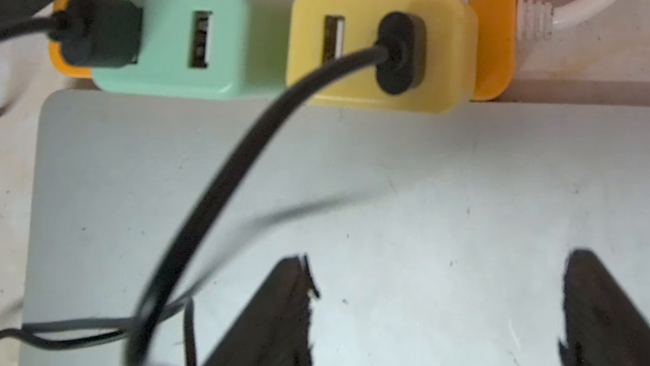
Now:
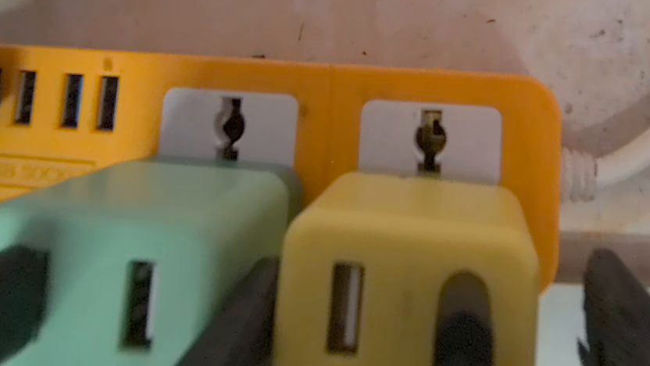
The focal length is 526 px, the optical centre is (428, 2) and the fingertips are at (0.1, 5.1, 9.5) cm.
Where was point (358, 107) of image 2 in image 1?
out of view
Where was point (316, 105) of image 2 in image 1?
out of view
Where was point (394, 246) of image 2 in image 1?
[364, 2]
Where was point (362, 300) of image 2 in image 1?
[344, 37]
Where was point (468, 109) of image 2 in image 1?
out of view
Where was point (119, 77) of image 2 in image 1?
out of view
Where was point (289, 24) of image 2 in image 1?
out of view
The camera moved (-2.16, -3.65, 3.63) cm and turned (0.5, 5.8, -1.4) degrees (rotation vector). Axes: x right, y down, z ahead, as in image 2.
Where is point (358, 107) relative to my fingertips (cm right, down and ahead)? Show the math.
Same point in image 1: out of view, so can't triangulate
Depth: about 13.1 cm
Right of the camera: about -1.8 cm
Down from the camera: about 2.4 cm
From the fingertips = (right, down, depth) - fingertips = (-1.8, 2.4, 13.1) - (0.1, 5.1, 9.5) = (-1.9, -2.7, 3.6) cm
Between the fingers? no
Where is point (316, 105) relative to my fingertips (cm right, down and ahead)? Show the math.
Same point in image 1: out of view, so can't triangulate
Depth: about 13.1 cm
Right of the camera: about -2.8 cm
Down from the camera: about 2.4 cm
From the fingertips = (right, down, depth) - fingertips = (-2.8, 2.4, 13.1) - (0.1, 5.1, 9.5) = (-2.9, -2.7, 3.6) cm
Between the fingers? no
